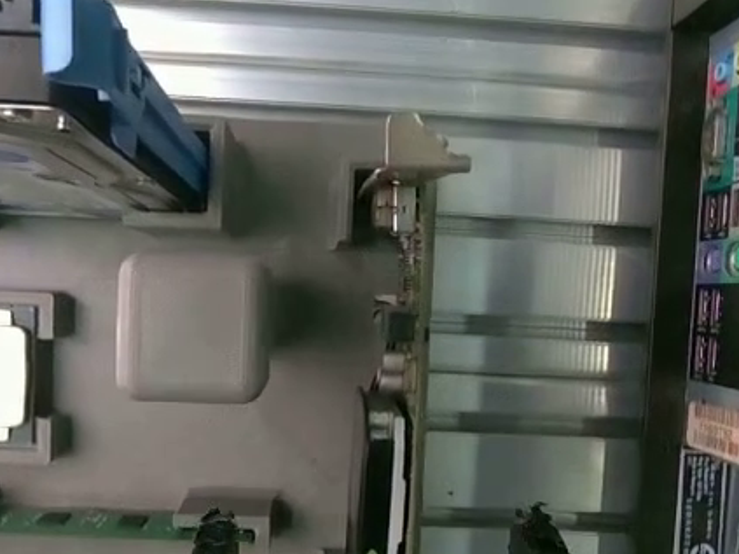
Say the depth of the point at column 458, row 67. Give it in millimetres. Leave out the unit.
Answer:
283
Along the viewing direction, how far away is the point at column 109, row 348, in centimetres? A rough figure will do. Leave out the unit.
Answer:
27
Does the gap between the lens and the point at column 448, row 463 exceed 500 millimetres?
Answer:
no
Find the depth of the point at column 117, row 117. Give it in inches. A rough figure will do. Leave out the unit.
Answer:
5
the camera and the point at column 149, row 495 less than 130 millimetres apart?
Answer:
no
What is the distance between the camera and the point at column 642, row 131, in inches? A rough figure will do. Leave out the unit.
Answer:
11
